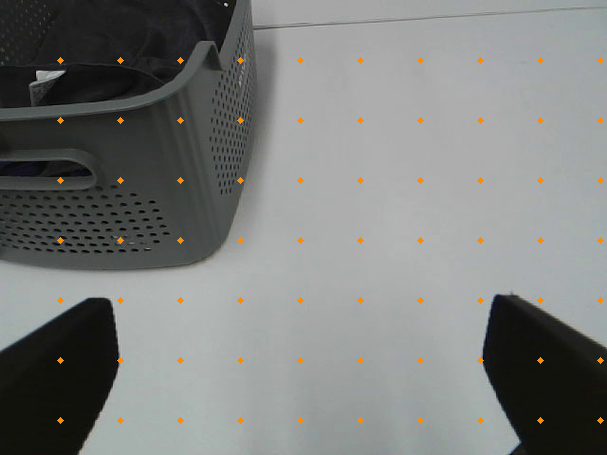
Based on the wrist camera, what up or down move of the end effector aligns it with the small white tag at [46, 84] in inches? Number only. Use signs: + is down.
-1.1
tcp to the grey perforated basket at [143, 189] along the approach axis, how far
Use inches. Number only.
8.5
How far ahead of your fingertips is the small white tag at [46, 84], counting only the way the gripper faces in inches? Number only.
12.1
